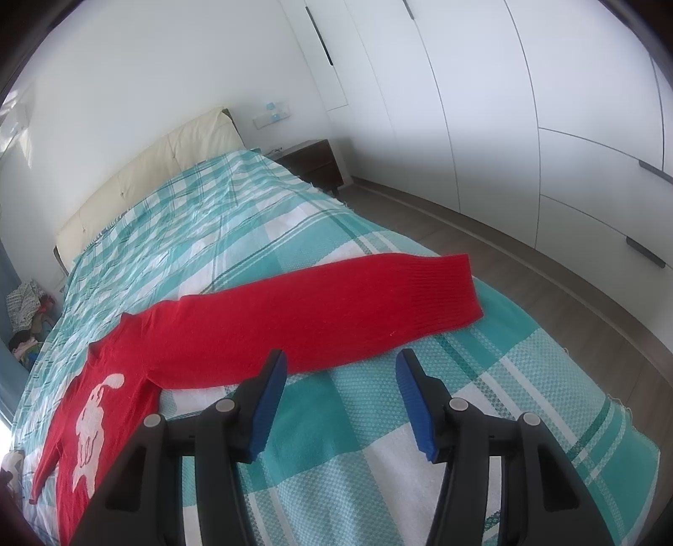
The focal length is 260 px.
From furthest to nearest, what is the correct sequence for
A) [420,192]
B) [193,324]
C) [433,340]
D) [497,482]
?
1. [420,192]
2. [193,324]
3. [433,340]
4. [497,482]

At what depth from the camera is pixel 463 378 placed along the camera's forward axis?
0.443 feet

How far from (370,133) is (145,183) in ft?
4.560

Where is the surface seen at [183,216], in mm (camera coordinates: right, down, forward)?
(-691, -321, 958)

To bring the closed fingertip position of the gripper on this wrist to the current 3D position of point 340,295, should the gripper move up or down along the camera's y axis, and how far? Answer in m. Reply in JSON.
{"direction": "up", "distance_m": 0.031}

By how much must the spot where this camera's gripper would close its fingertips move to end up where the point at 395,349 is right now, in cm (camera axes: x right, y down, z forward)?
(3.7, 0.4, 4.2)

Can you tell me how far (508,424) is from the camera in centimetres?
6.6

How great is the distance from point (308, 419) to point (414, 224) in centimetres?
119.4

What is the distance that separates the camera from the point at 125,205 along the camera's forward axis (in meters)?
1.122

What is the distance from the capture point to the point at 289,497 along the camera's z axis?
4.61 inches

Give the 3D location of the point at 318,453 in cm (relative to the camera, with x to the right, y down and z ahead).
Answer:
(-1.3, 10.0, 13.4)

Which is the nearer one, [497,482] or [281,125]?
[497,482]

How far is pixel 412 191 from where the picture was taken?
4.143 ft

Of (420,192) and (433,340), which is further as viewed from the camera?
(420,192)

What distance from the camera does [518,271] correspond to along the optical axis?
2.534 ft

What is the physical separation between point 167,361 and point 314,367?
0.181 m

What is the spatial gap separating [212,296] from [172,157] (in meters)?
1.488

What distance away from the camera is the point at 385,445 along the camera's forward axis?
126 millimetres

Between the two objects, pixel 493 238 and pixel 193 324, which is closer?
pixel 193 324

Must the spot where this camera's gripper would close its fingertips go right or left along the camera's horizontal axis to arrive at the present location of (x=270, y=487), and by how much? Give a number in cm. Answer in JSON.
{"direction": "left", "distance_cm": 4.6}

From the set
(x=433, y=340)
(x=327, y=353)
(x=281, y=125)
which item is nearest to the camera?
(x=433, y=340)

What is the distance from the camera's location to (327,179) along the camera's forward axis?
1.512 m

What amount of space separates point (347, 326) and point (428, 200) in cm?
118.0

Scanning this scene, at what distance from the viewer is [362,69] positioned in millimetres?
938

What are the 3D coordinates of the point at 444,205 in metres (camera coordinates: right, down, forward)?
(0.482, -0.386, 1.080)

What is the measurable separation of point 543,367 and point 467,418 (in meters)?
0.097

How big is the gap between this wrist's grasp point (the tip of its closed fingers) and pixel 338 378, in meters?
0.052
